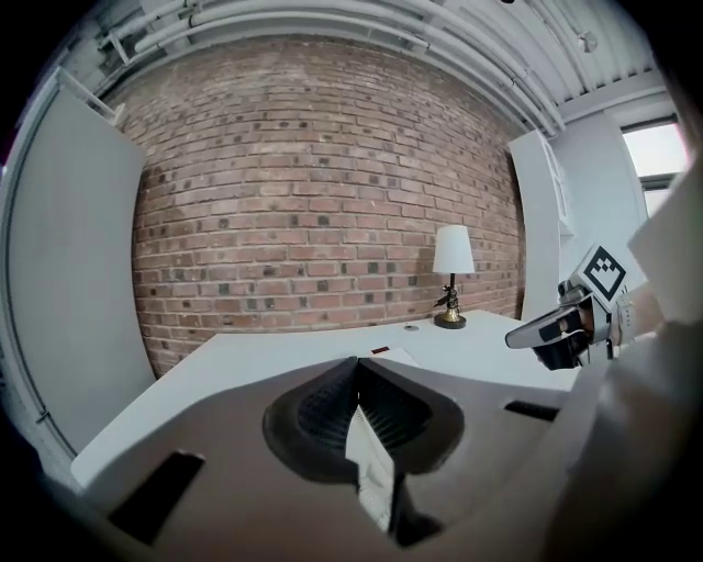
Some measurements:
Give me the range from the camera to the spot at pixel (x=236, y=152). I need it in centimetres. Number only.
45.5
Where along the depth axis is the spot at pixel (x=343, y=173), counting from the camera, in centimetres? Number only.
56.4
How much is the distance from the spot at pixel (x=203, y=272) to the spot at pixel (x=343, y=173), in centimetres? Number only.
62.9
the spot at pixel (x=462, y=299) or the spot at pixel (x=334, y=402) nearer to camera
spot at pixel (x=334, y=402)
